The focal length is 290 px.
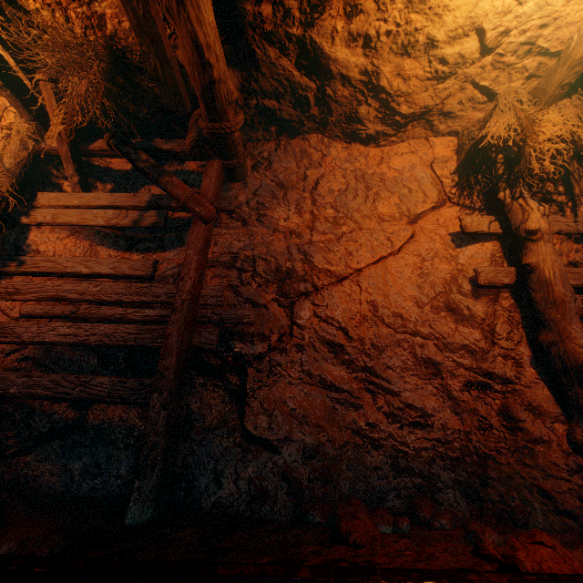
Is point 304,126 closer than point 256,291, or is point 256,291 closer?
point 256,291

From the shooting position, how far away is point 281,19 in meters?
2.92

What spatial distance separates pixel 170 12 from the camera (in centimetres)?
239

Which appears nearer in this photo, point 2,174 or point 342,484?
point 342,484

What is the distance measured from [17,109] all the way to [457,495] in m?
6.53

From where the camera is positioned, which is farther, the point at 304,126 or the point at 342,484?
the point at 304,126

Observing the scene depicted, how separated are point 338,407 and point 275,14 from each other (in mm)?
4029

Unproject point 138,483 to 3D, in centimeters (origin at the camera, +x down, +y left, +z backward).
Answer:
(147, 117, -223)

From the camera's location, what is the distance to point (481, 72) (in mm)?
3383

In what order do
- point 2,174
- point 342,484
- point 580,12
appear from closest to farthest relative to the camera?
point 342,484, point 580,12, point 2,174

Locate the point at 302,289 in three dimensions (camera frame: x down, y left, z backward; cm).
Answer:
(-3, -14, -347)

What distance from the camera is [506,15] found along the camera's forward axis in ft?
9.64

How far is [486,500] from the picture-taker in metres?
2.59

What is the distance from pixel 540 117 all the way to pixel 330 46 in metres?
2.54

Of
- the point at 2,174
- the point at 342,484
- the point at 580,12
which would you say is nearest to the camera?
the point at 342,484

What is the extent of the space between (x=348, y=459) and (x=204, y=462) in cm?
136

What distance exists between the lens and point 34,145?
3871mm

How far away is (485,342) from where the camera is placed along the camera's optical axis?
308cm

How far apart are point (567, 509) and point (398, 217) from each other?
10.7ft

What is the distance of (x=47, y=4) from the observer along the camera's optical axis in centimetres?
292

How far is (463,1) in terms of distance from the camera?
9.38 feet

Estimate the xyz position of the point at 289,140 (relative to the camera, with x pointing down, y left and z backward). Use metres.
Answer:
(-2.27, 0.03, -4.39)

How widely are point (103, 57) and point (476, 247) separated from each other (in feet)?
15.8
